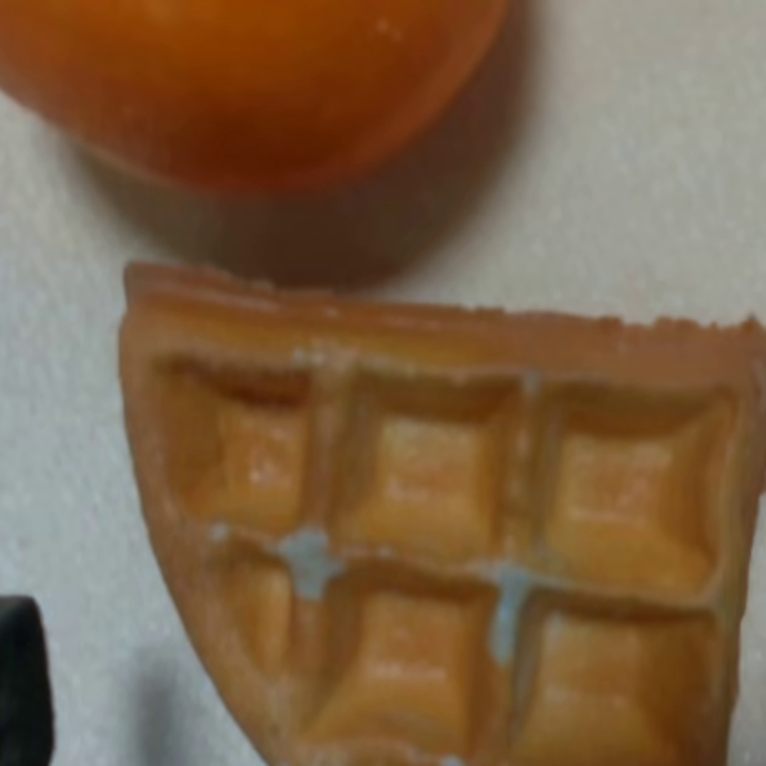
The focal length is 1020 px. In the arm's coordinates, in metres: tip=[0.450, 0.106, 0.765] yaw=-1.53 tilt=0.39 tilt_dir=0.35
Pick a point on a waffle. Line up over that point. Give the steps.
Waffle: at (452, 534)
Spot straight below the gripper: (426, 655)
Gap right in the picture ≈ 0.004 m
Gap up in the picture ≈ 0.015 m
Picture right, in the arm's axes = (cos(yaw), sin(yaw)) = (cos(-1.53), sin(-1.53)) = (0.041, -0.999)
Picture up, in the arm's axes = (-sin(yaw), cos(yaw)) = (0.999, 0.041)
Move = gap right · picture right + gap up · picture up = 0.004 · (0.041, -0.999) + 0.015 · (0.999, 0.041) = (0.015, -0.003) m
Goal = tip + move = (0.450, 0.106) + (0.015, -0.003) = (0.465, 0.103) m
Distance to move = √(0.015² + (-0.003)²) = 0.015 m
Lined up before the move (within 0.02 m)? 0.015 < 0.02, so yes
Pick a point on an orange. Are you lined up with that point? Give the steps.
Orange: at (203, 92)
Spot straight below the gripper: (426, 655)
Gap right in the picture ≈ -0.021 m
Gap up in the picture ≈ 0.061 m
Picture right, in the arm's axes = (cos(yaw), sin(yaw)) = (cos(-1.53), sin(-1.53)) = (0.041, -0.999)
Picture up, in the arm's axes = (-sin(yaw), cos(yaw)) = (0.999, 0.041)
Move = gap right · picture right + gap up · picture up = -0.021 · (0.041, -0.999) + 0.061 · (0.999, 0.041) = (0.060, 0.023) m
Goal = tip + move = (0.450, 0.106) + (0.060, 0.023) = (0.510, 0.129) m
Distance to move = √(0.060² + 0.023²) = 0.064 m
Lined up (within 0.02 m)? 0.064 ≥ 0.02, so no
